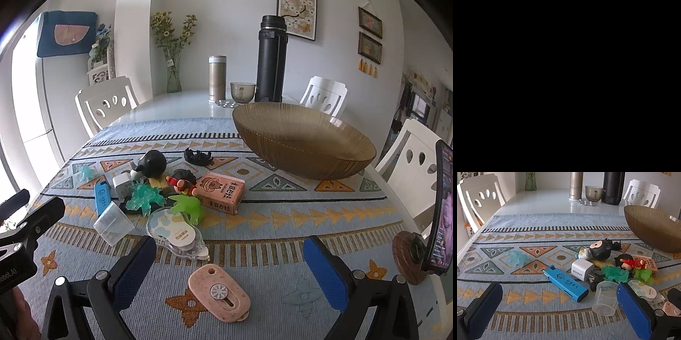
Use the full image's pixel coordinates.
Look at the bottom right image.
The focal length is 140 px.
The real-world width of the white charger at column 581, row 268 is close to 3.2 cm.
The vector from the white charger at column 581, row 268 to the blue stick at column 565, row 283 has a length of 3.4 cm.
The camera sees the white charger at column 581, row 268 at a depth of 20.9 cm.
